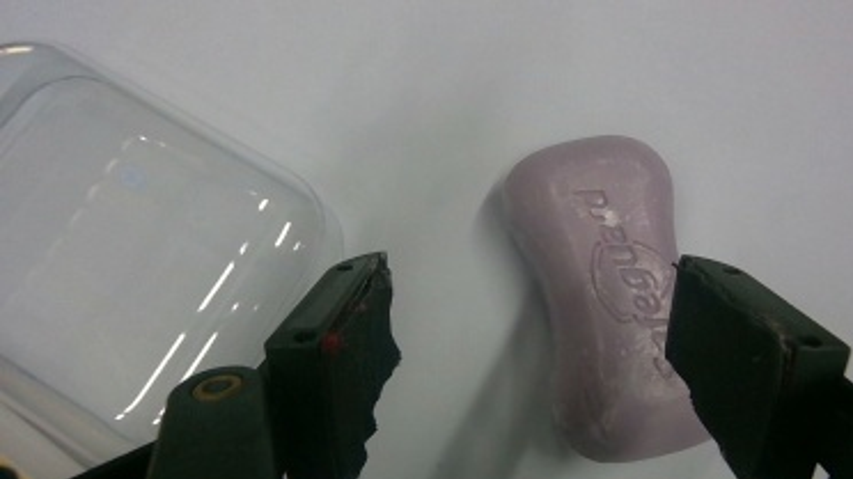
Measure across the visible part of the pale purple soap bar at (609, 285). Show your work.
Physical size ≈ 8.8 cm
Edge pixels: (575, 143), (650, 454)
Size in pixels = √((650 − 575)² + (454 − 143)²) = 320 px
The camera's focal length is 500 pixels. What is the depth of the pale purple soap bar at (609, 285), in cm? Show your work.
Distance from the camera = focal length × physical size ÷ size in pixels = 500 × 8.8 ÷ 320 = 13.8 cm
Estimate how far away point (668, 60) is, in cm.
18.1
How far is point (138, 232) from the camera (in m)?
0.166
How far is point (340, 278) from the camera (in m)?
0.091
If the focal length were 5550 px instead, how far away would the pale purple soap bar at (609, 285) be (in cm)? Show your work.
Distance from the camera = focal length × physical size ÷ size in pixels = 5550 × 8.8 ÷ 320 = 152.6 cm
